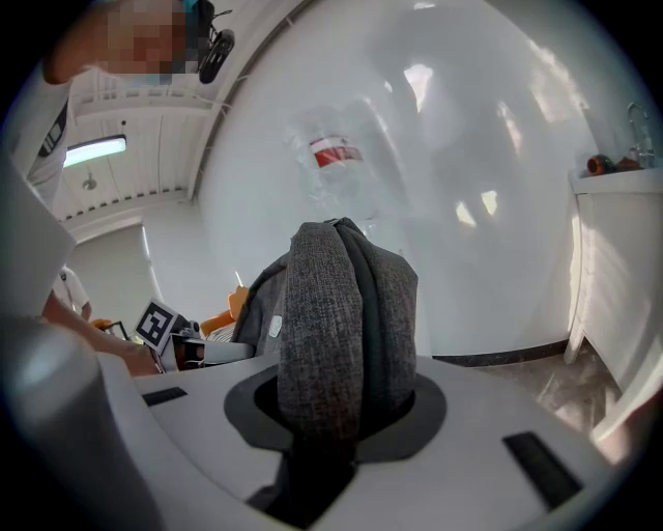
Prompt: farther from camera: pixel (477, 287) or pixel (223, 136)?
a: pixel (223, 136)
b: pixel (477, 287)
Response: a

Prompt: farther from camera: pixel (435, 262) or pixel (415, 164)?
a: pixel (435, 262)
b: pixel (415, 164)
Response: a

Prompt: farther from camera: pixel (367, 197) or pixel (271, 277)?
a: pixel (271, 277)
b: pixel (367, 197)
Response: b

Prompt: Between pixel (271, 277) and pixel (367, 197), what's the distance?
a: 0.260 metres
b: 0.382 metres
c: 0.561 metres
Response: b

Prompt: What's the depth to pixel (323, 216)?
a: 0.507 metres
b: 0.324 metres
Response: a

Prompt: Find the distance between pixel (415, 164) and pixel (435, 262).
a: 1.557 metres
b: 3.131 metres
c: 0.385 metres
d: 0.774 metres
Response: c

